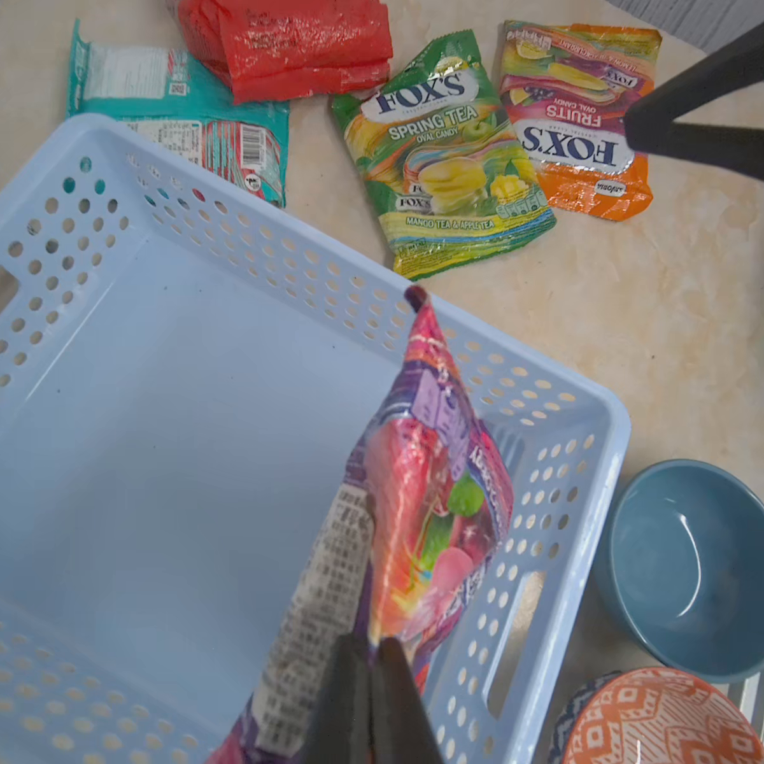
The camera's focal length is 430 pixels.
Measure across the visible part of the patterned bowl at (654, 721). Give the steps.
Physical size ≈ 9.1 cm
Edges: (560, 715), (743, 715)
Apparent size = 743 − 560 = 183 px
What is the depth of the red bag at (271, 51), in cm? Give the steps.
Physical size ≈ 14.8 cm
Edges: (191, 51), (393, 51)
Apparent size = 393 − 191 = 202 px
Distance from the camera = focal length × physical size / apparent size = 430 × 14.8 / 202 = 31.5 cm
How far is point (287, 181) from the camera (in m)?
0.326
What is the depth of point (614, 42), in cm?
37.7
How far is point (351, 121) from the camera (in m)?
0.328
